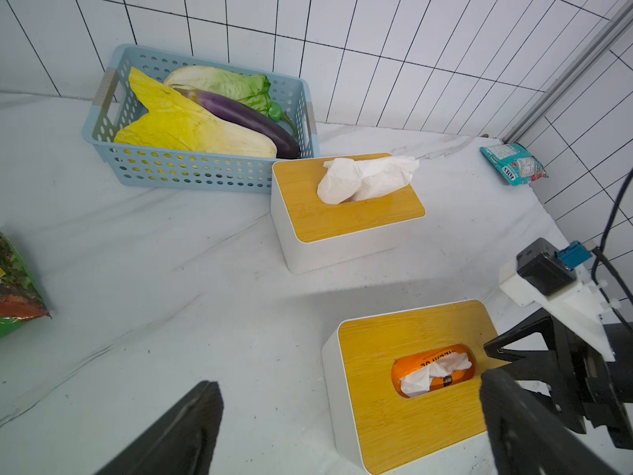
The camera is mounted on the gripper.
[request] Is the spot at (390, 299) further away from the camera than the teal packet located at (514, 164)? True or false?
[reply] False
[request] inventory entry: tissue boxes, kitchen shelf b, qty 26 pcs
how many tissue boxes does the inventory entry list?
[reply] 26 pcs
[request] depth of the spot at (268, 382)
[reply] 0.326 metres, roughly.
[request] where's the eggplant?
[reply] it's in the basket, next to the leafy vegetables.
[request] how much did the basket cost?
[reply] can't tell from the photo
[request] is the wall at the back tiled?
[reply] yes, it is
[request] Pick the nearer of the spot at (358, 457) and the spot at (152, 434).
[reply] It looks like the spot at (152, 434) is nearer.
